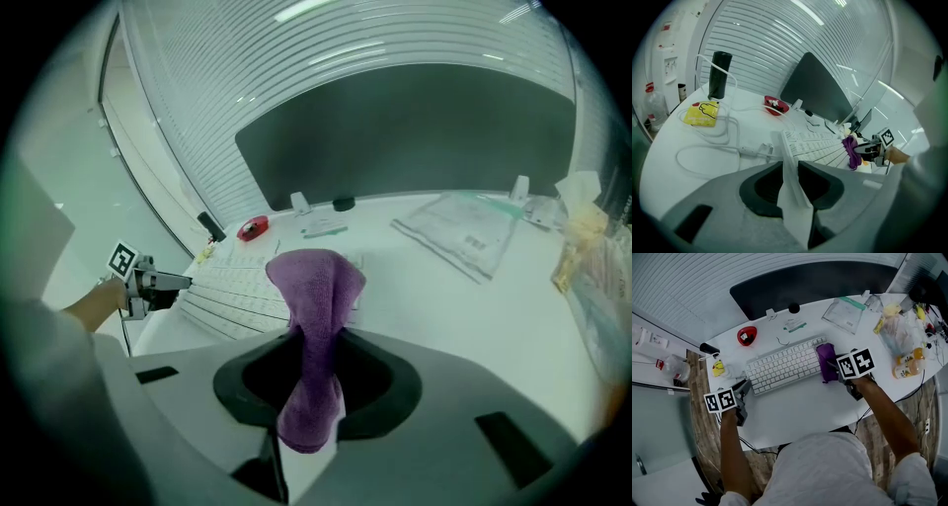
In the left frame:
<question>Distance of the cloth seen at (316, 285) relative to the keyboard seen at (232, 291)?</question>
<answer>166mm</answer>
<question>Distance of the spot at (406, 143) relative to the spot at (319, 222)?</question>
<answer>237mm</answer>
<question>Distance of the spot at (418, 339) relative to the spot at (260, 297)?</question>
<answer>182mm</answer>
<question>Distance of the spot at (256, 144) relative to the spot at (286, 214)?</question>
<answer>210mm</answer>
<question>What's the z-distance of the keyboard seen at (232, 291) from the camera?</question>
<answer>202mm</answer>
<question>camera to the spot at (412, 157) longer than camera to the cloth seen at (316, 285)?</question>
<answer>yes</answer>
